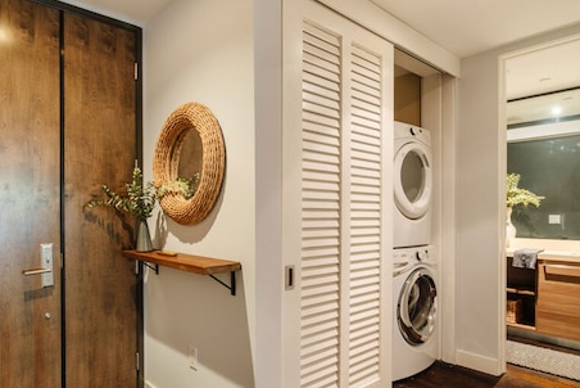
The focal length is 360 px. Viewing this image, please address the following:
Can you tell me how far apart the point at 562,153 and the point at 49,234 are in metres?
4.67

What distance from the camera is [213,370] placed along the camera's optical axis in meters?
1.73

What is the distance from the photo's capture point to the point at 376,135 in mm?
2295

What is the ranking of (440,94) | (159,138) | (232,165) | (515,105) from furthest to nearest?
(515,105) → (440,94) → (159,138) → (232,165)

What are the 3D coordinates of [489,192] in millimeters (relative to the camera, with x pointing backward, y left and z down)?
(-2996, -1497, -4)

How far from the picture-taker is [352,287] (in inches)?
82.4

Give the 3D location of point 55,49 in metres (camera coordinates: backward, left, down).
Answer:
(-1.94, 1.36, -0.84)

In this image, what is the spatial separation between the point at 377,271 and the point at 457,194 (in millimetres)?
1268

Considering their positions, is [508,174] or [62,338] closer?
[62,338]

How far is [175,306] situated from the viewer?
2.00 m

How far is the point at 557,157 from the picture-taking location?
13.4 ft

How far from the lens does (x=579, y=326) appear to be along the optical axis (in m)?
3.39

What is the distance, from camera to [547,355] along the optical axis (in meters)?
3.30

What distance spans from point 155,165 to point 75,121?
1.78 feet

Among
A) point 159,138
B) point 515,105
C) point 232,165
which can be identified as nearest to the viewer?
point 232,165

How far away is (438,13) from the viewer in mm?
2447

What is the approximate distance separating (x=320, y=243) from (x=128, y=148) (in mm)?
1378

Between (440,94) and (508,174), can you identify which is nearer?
(440,94)

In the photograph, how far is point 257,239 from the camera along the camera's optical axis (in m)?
1.57

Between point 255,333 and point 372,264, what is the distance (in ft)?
3.16

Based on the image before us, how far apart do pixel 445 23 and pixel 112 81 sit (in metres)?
2.22

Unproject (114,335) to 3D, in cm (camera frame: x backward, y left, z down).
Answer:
(-211, 112, 91)

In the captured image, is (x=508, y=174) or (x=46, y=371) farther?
(x=508, y=174)
